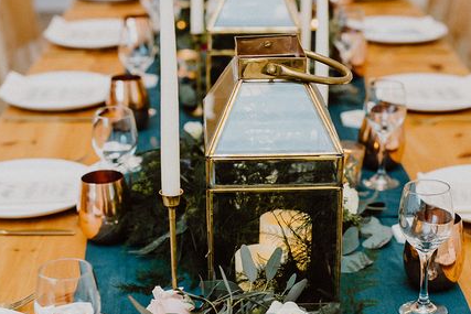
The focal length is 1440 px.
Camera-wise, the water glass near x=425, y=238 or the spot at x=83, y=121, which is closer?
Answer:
the water glass near x=425, y=238
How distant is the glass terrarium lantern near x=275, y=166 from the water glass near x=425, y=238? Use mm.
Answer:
approximately 220 millimeters
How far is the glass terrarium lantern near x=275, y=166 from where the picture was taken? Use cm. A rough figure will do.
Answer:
approximately 165 centimeters
